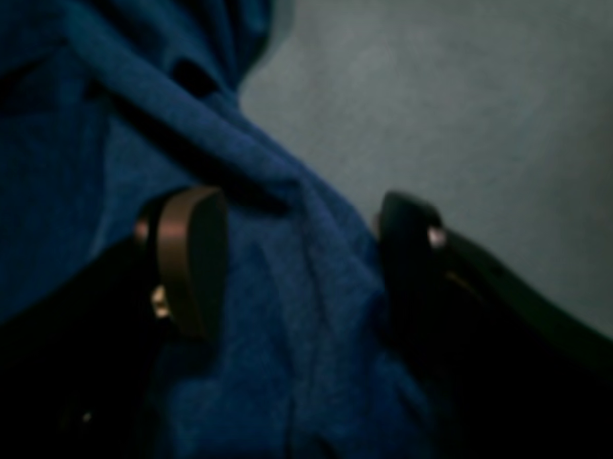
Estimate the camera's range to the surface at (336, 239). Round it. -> About 10 centimetres.
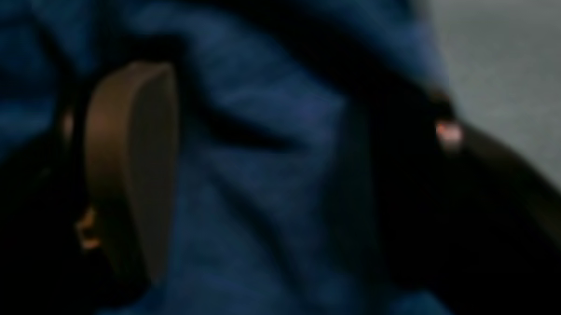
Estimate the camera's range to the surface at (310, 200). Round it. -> About 11 centimetres.
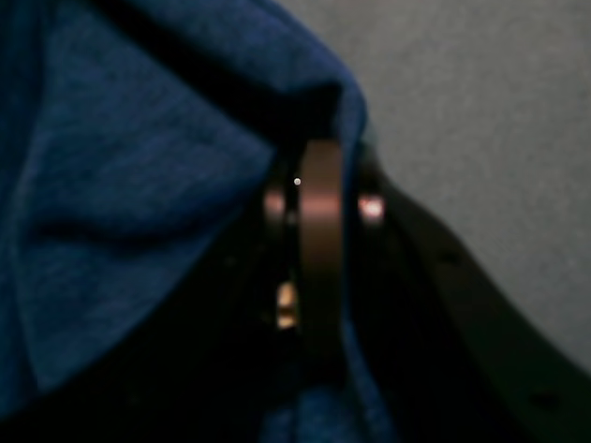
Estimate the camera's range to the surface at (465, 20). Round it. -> About 11 centimetres.
